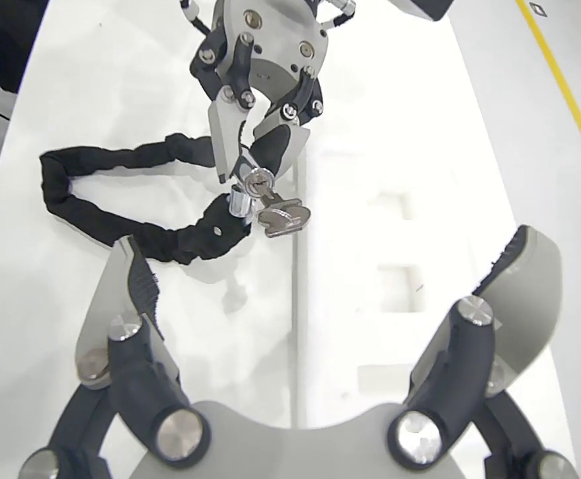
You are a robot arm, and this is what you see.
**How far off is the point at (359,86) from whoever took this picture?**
413 millimeters

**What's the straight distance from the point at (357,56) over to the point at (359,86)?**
53 millimeters

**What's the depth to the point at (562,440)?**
328 millimeters

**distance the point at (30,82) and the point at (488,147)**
581 millimeters

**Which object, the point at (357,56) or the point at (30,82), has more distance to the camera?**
the point at (357,56)

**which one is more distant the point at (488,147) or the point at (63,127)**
the point at (488,147)

